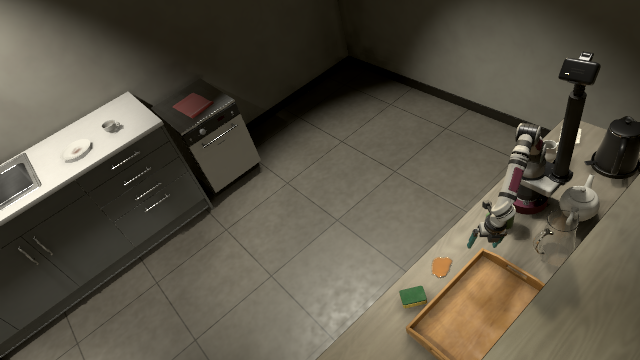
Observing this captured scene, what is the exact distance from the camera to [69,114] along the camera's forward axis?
299.1cm

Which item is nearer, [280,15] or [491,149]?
[491,149]

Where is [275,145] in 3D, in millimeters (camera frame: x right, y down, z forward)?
(-392, -304, 3820)

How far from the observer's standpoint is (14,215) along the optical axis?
2459mm

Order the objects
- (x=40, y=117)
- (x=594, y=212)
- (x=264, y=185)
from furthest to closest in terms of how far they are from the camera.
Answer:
(x=264, y=185) → (x=40, y=117) → (x=594, y=212)

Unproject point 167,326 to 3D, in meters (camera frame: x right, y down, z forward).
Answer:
(-0.976, 0.937, 2.771)

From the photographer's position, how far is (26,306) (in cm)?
278.5

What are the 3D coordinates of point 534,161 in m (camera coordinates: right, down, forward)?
(0.835, -0.072, 1.687)

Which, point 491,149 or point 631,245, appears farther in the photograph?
point 491,149

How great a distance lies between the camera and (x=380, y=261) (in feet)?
9.02

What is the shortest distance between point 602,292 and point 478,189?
1.82 metres

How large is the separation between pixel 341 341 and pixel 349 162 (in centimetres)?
196.1

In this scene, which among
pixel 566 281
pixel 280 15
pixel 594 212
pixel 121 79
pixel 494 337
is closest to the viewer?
pixel 566 281

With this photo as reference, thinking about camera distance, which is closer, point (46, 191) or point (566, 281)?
point (566, 281)

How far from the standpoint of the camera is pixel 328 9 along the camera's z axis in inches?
158.24

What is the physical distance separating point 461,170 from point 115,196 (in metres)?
2.39

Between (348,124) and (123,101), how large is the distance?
5.891 ft

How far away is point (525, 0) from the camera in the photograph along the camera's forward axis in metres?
2.65

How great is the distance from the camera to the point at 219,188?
3.40 meters

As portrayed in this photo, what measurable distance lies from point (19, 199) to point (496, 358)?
8.653 ft

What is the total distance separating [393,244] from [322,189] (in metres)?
0.76

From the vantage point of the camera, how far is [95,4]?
2802 millimetres

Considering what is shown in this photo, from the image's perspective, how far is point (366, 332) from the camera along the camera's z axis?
1650 millimetres
